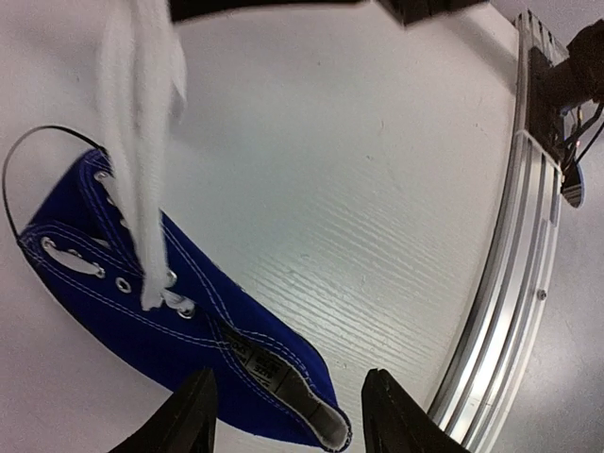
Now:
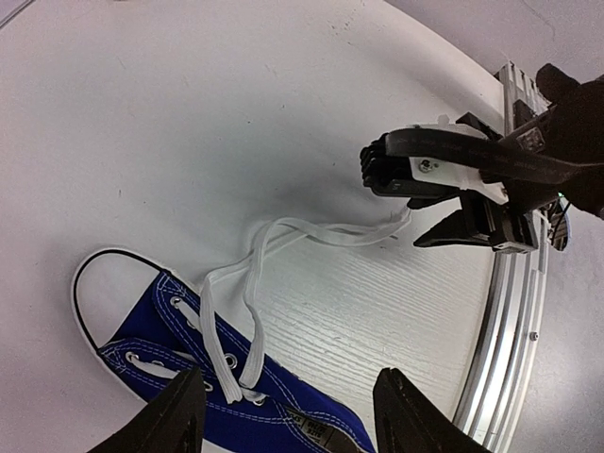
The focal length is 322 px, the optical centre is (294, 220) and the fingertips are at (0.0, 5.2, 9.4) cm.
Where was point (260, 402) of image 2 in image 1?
[189, 314]
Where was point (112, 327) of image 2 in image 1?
[33, 208]
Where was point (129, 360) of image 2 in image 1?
[45, 248]
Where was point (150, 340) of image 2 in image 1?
[68, 223]
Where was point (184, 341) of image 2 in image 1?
[102, 225]
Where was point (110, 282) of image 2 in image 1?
[39, 156]
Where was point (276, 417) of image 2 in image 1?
[208, 338]
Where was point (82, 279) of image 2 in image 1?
[13, 154]
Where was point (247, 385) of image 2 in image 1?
[166, 281]
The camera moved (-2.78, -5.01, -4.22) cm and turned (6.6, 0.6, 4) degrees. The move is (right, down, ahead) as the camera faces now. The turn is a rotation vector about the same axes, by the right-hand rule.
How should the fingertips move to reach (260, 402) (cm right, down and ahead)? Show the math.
Match in image 1: (189, 314)
Lens distortion: significant, but it mostly cancels in the depth
Without the rotation = (189, 314) rotated by (-6.6, -0.6, -4) degrees = (189, 364)
Shift in x = 189 - 260 = -71 px
Pixels from centre = 189 - 294 = -105 px
Depth = (focal length × move right - pixels from centre × move ahead) / shift = (322 × (-2.78) - (-105) × (-4.22)) / (-71) = (-895.16 - 443.1) / (-71) = -1338.26 / (-71) = 18.8 cm
Right of the camera ≈ -2.2 cm
Down from the camera ≈ 11.9 cm
Offset = (right, down, depth) - fingertips = (-2.2, 11.9, 18.8) - (0.0, 5.2, 9.4) = (-2.2, 6.7, 9.4) cm
Would closing now pinch that exact spot? no
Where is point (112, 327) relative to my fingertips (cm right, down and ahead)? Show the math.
Match in image 1: (33, 208)
Lens distortion: too large to triangulate
Depth by eye ≈ 17.7 cm
Right of the camera ≈ -11.7 cm
Down from the camera ≈ 6.9 cm
Offset = (right, down, depth) - fingertips = (-11.7, 6.9, 17.7) - (0.0, 5.2, 9.4) = (-11.7, 1.7, 8.3) cm
Would closing now pinch that exact spot? no
